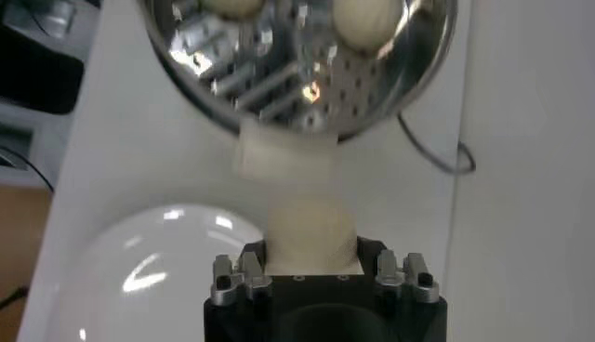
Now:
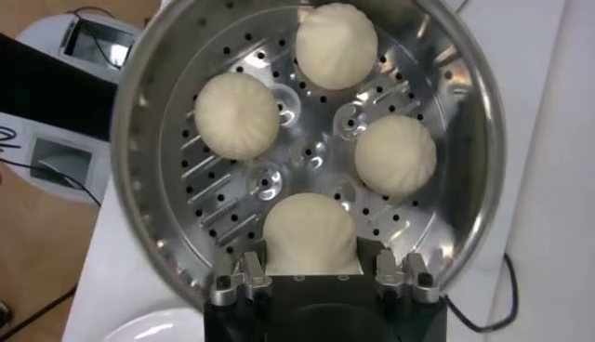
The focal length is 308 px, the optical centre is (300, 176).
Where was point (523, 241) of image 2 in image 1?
[473, 132]
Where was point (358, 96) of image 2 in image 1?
out of view
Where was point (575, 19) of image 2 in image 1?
out of view
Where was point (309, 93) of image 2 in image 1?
out of view
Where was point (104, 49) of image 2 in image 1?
[41, 20]
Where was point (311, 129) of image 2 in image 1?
out of view
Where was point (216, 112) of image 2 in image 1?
out of view
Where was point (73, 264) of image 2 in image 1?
[14, 265]
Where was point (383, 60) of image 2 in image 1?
out of view
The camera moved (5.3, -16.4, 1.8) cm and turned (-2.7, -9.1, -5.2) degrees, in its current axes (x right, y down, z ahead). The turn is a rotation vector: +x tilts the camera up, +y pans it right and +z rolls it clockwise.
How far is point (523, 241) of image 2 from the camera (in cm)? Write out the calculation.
Match in image 1: (473, 132)
Lens distortion: small
Without the rotation = (473, 132) rotated by (2.7, 9.1, 5.2) degrees = (550, 131)
Shift in y = 131 - 241 = -110 px
Pixels from centre = 131 - 176 = -45 px
Depth = (focal length * move down - pixels from centre * move ahead) / shift = (308 * (-16.4) - (-45) * 1.8) / (-110) = (-5051.2 - (-81)) / (-110) = -4970.2 / (-110) = 45.2 cm
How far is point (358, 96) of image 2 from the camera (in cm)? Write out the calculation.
Match in image 1: out of view, so can't triangulate
Depth by eye ~ 29.7 cm
